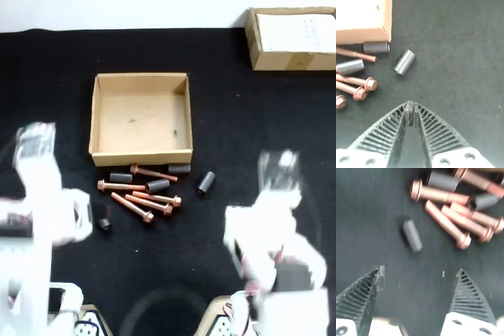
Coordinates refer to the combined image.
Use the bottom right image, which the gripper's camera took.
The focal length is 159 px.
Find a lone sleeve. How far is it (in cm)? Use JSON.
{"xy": [412, 235], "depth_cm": 19.0}
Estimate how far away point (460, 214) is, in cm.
18.8
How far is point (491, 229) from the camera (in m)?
0.188
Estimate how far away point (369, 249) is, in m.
0.200
